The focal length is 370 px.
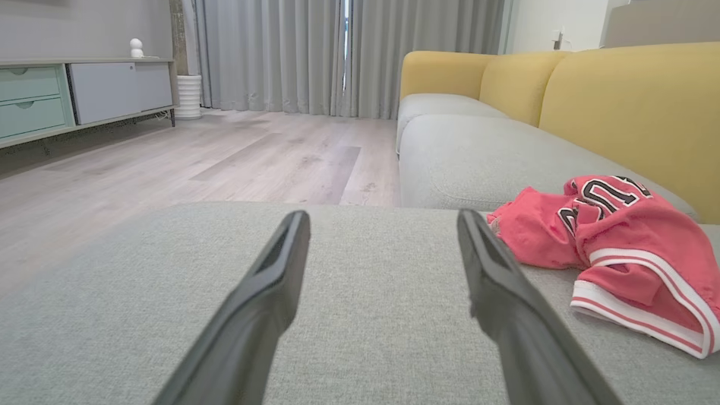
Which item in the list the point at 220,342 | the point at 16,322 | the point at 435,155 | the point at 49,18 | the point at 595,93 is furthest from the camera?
the point at 49,18

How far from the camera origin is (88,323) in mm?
290

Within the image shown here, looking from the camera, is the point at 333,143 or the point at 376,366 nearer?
the point at 376,366

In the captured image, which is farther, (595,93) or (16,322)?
(595,93)

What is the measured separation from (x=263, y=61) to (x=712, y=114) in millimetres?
3699

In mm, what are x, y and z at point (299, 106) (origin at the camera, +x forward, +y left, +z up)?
(3864, 621, 997)

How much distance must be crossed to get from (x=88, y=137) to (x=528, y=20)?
3.242 meters

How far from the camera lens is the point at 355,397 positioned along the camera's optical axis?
23.0 cm

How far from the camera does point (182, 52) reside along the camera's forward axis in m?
3.146

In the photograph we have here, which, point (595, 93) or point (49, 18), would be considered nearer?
point (595, 93)

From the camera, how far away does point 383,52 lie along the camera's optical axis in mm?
3634

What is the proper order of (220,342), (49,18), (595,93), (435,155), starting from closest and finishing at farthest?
(220,342)
(435,155)
(595,93)
(49,18)

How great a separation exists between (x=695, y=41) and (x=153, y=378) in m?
1.682

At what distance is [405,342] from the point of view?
0.268 meters

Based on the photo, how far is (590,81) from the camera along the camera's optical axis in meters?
1.235

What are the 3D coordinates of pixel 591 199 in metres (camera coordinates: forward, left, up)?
(0.331, -0.215, 0.003)

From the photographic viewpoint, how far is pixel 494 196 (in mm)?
695

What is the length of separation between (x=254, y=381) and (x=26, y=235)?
155.7cm

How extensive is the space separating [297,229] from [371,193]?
1613 mm

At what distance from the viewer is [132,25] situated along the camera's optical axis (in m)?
2.812

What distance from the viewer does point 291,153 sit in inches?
90.77

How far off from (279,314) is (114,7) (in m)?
3.372

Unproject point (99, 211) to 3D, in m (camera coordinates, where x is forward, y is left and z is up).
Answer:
(1.406, 0.964, -0.033)
